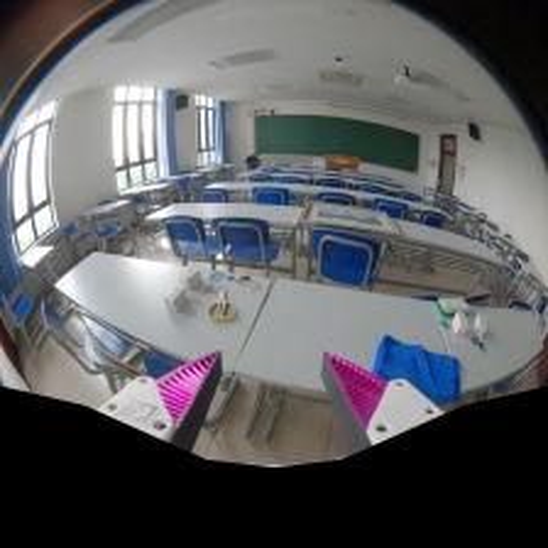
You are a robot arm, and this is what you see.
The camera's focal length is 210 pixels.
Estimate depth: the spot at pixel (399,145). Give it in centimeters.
approximately 511.2 centimeters
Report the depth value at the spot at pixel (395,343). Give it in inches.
approximately 19.5 inches
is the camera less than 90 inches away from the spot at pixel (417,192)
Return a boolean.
false
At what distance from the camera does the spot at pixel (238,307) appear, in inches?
approximately 26.0 inches
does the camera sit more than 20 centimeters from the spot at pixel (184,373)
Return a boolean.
false
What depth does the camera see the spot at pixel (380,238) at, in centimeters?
approximately 119.5 centimeters
